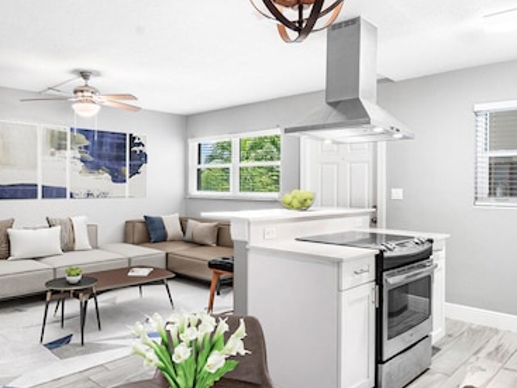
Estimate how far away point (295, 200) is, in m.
3.482
